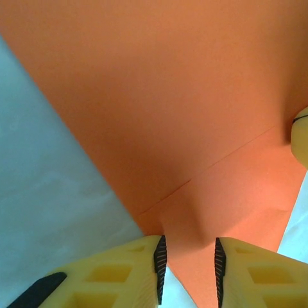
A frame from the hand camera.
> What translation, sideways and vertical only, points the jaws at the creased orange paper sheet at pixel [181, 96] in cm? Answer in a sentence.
Depth aside, aligning with the creased orange paper sheet at pixel [181, 96] needs a move of 0.3 cm to the left and 5.4 cm up.
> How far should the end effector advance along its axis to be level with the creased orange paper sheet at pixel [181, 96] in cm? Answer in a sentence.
Along the tool axis, the creased orange paper sheet at pixel [181, 96] sits beyond the tool tip by 1.1 cm.
